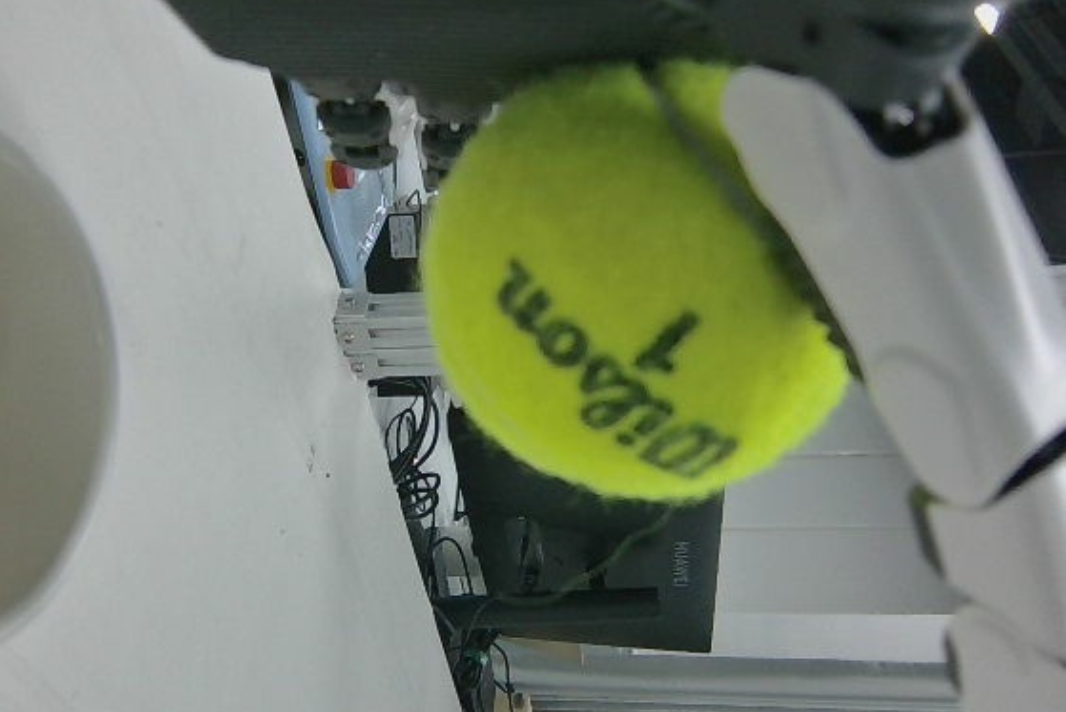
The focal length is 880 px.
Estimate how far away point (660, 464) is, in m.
0.108
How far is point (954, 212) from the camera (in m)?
0.077
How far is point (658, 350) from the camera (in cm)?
9.8
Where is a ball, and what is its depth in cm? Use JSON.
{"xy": [622, 333], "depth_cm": 9.8}
